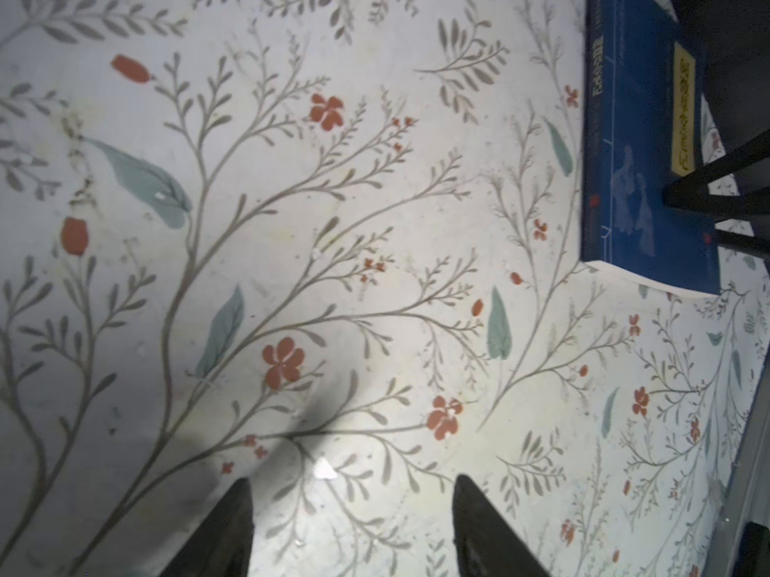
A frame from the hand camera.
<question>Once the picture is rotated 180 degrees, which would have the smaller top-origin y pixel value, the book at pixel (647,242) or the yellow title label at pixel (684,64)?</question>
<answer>the book</answer>
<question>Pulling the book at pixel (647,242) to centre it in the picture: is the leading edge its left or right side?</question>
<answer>left</answer>
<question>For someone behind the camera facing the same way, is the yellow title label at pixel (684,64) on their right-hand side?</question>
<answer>yes</answer>
